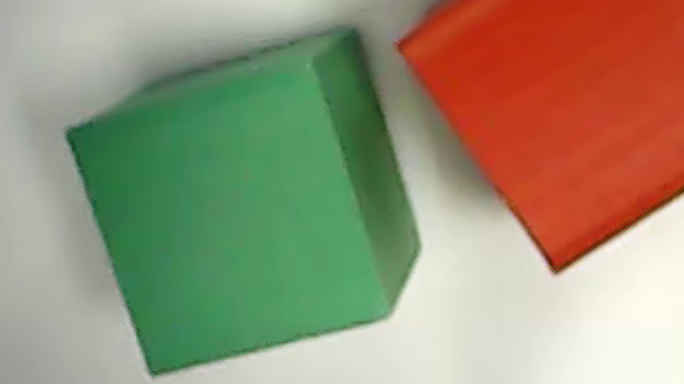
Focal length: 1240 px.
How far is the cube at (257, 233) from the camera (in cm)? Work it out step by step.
True size ≈ 2.2 cm
Opposite edges: (209, 71), (289, 340)
Size in the image = √((289 − 209)² + (340 − 71)²) = 281 px
Distance from the camera = focal length × true size / size in the image = 1240 × 2.2 / 281 = 9.7 cm
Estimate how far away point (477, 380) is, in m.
0.113
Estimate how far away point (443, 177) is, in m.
0.109
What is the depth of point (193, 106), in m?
0.092
